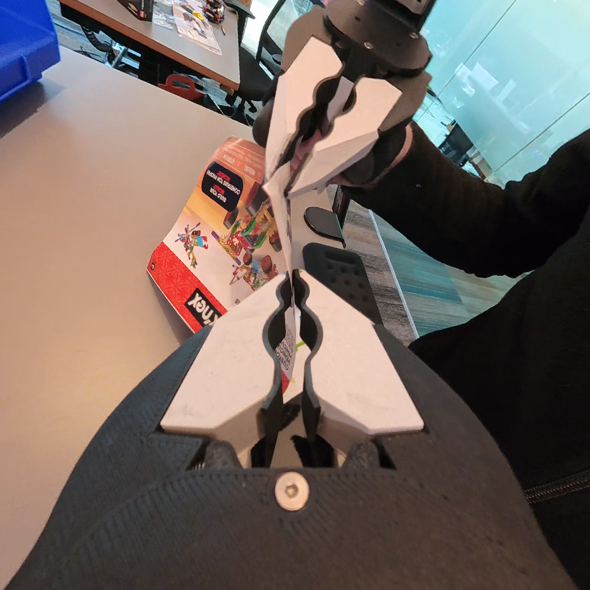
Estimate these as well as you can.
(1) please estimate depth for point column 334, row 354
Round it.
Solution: 8 centimeters
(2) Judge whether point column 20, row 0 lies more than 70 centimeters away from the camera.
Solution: no
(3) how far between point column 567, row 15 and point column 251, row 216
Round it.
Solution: 261 centimeters
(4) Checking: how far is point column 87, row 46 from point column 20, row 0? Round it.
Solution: 244 centimeters
